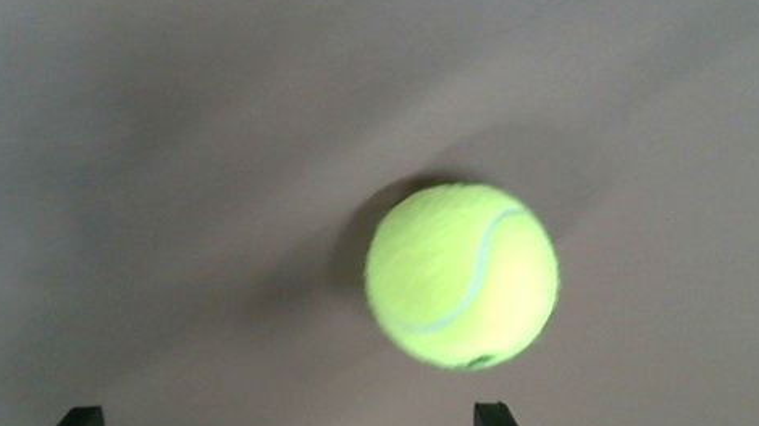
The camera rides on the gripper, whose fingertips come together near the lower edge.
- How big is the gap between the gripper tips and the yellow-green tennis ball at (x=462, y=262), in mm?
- about 77 mm
